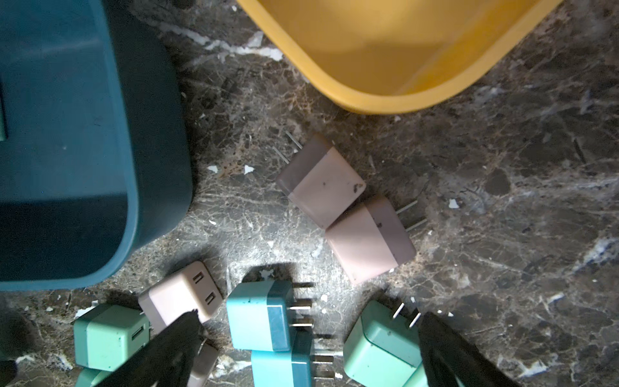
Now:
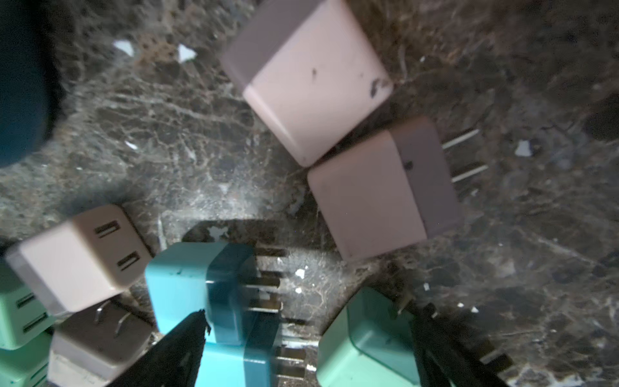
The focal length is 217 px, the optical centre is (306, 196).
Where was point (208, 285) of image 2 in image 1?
[268, 308]
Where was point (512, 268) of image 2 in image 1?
[468, 281]
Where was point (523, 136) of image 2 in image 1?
[451, 196]
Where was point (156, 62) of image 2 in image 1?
[231, 175]
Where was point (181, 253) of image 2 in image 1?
[248, 288]
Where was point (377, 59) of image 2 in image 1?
[355, 173]
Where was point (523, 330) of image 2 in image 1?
[489, 327]
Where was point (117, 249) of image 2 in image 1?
[204, 290]
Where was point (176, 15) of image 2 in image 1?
[243, 151]
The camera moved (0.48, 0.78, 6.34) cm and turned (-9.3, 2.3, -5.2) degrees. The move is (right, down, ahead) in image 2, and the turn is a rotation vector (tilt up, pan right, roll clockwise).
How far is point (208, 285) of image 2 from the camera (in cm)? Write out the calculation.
Match in image 1: (268, 308)
Lens distortion: small, but non-square pixels can throw off triangulation
Depth by eye ≈ 9.4 cm
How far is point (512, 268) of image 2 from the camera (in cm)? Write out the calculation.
Match in image 1: (468, 281)
Lens distortion: small
With the camera's turn undone = (468, 281) rotated by (9.3, -2.3, 5.2) degrees = (441, 253)
Disparity in x = 441 - 512 = -71 px
Pixels from centre = 441 - 306 = 135 px
Depth = (focal length × move right - pixels from centre × move ahead) / disparity = (217 × 0.48 - 135 × 6.34) / (-71) = (104.16 - 855.9) / (-71) = -751.74 / (-71) = 10.6 cm
